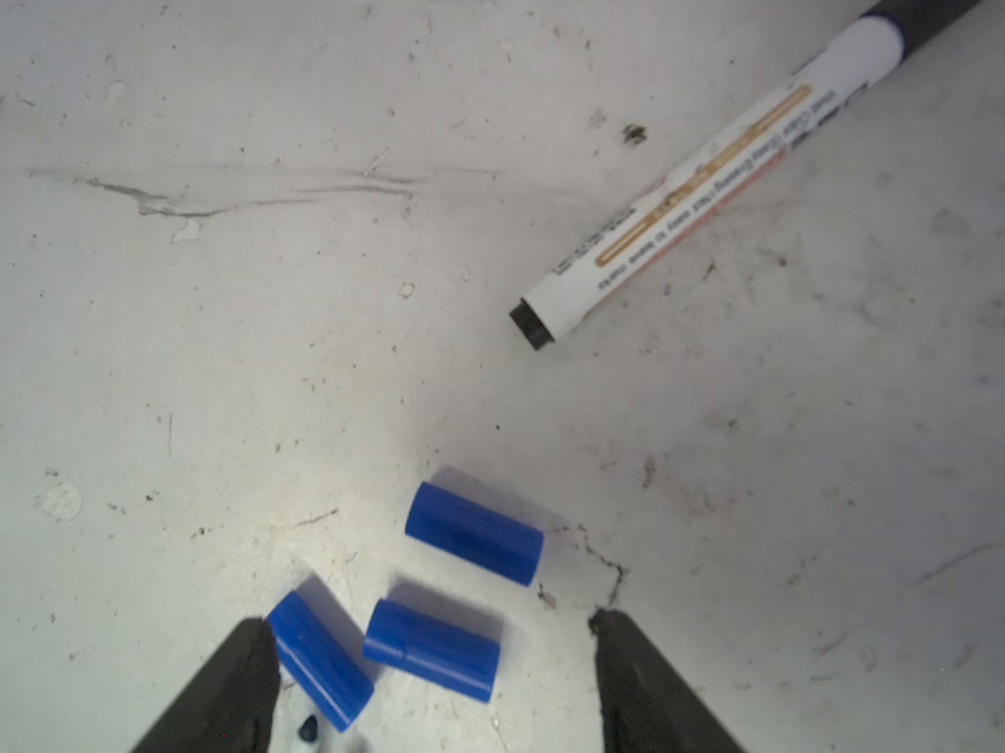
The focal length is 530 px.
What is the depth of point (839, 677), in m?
0.123
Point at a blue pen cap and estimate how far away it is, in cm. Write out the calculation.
Pixel: (312, 656)
Edge pixels: (274, 609), (359, 713)
Span in the image = sqrt((359 - 274)^2 + (713 - 609)^2) = 134 px
True span ≈ 3.4 cm
Distance from the camera = focal length * true span / span in the image = 530 * 3.4 / 134 = 13.4 cm
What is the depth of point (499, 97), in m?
0.150
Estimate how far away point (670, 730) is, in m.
0.065
